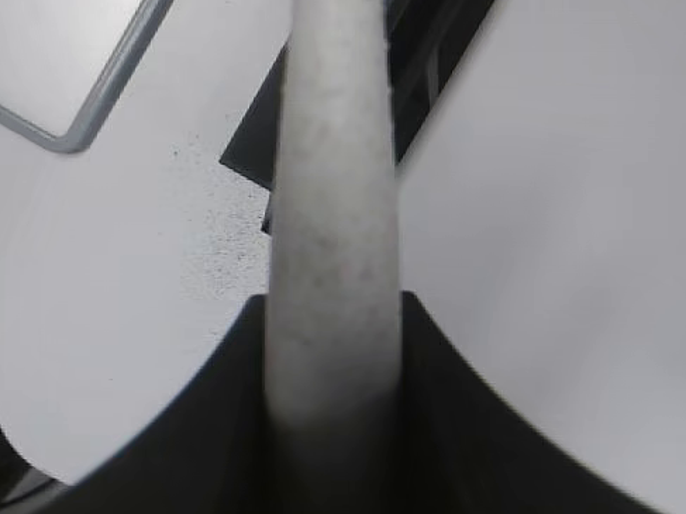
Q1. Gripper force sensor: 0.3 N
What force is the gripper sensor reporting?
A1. The gripper sensor is reporting 0.3 N.

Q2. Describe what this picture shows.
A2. A blurry, pale grey rod-like object fills the middle of the view above a whitish surface with dark specks, a black angular object behind it and a grey-rimmed corner at the upper left.

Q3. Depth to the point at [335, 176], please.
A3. The point at [335, 176] sits about 9.3 cm away.

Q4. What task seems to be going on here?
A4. It isn't clear, but the robot may be holding or working with a long pale object over a light surface.

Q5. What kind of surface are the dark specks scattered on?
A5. A pale, whitish surface

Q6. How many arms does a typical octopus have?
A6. Eight arms

